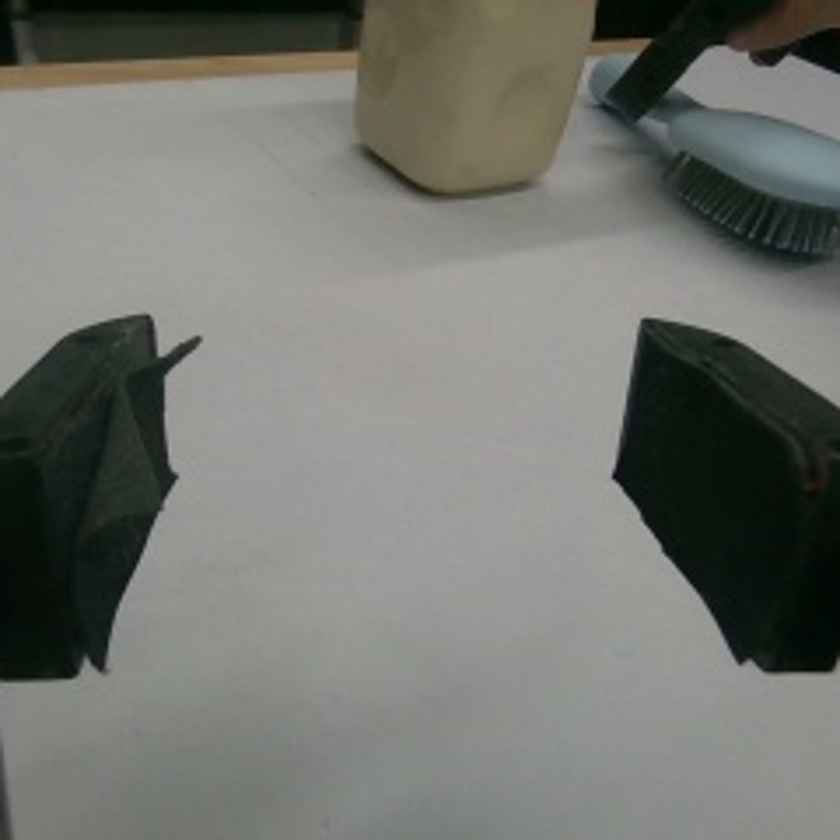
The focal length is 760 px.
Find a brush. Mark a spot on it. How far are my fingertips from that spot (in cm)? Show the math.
Where the fingertips would meet: at (391, 387), depth ≈ 10.8 cm
Brush: at (782, 183), depth ≈ 33.2 cm
Forward = object depth - fingertip depth = 33.2 - 10.8 = 22.4 cm
Right of the fingertips ≈ 18.2 cm
Down from the fingertips ≈ -10.0 cm
Total distance = √(forward² + right² + down²) = √(22.4² + 18.2² + (-10.0)²) = 30.5 cm
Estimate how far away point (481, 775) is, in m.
0.148
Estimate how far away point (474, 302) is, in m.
0.284
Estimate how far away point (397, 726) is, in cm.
15.4
